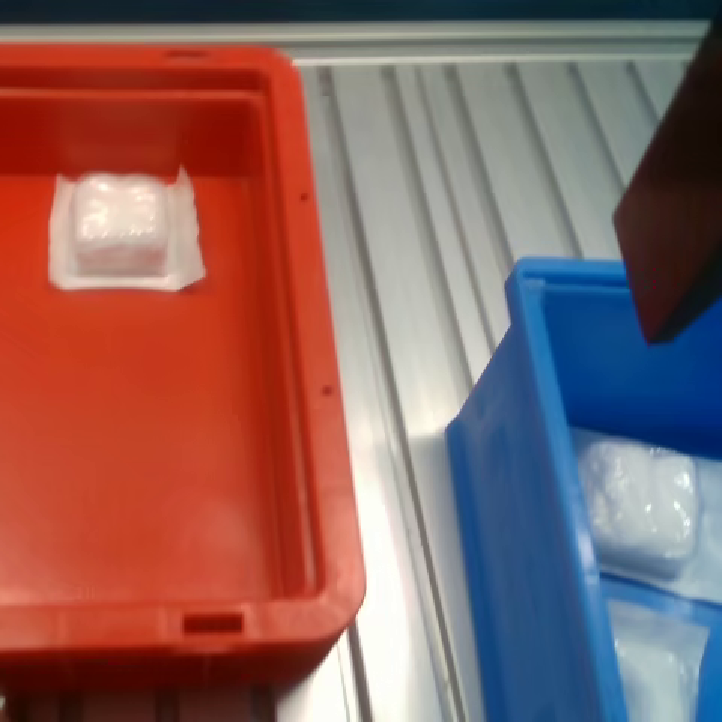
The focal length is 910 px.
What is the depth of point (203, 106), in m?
0.477
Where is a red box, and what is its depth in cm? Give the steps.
Location: (118, 500)
Endpoints: (61, 45), (61, 688)
Span in pixels = 688 - 45 = 643 px
Physical span: about 30.2 cm
Depth = focal length * physical span / span in pixels = 910 * 30.2 / 643 = 42.7 cm
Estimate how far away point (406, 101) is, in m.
0.568
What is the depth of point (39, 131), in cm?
48.7
